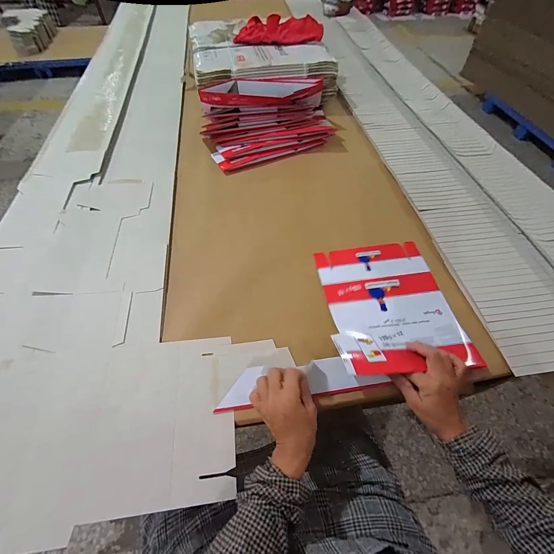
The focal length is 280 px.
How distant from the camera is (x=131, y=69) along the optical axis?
1.182m

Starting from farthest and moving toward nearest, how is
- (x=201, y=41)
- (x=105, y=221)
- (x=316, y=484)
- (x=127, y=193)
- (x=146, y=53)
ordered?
(x=146, y=53), (x=201, y=41), (x=127, y=193), (x=105, y=221), (x=316, y=484)

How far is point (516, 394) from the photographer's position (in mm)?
1188

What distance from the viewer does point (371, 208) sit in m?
0.721

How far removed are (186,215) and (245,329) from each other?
1.089 ft

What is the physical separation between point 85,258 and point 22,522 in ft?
1.428

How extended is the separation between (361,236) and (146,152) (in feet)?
2.251

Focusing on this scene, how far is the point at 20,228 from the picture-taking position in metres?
0.609

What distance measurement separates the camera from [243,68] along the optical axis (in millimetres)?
887

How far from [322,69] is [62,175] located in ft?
2.864

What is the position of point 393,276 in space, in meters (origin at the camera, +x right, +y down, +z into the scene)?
(0.244, -0.002, 0.584)

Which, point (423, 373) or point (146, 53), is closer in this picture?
point (423, 373)

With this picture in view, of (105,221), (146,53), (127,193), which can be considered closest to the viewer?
(105,221)

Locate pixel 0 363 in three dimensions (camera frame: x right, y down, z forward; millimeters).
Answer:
(-446, 140, 452)

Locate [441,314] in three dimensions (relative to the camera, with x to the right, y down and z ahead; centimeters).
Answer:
(31.6, 7.3, 53.7)

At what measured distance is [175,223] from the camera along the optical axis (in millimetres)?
660

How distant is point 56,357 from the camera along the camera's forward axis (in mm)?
472

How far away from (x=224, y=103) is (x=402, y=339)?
32.23 inches

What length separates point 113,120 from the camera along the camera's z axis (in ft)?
3.062

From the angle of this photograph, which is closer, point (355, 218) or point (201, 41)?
point (355, 218)

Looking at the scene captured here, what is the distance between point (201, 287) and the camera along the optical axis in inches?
22.52

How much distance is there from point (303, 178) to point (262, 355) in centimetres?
49.7

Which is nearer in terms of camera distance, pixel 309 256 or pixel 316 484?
pixel 316 484
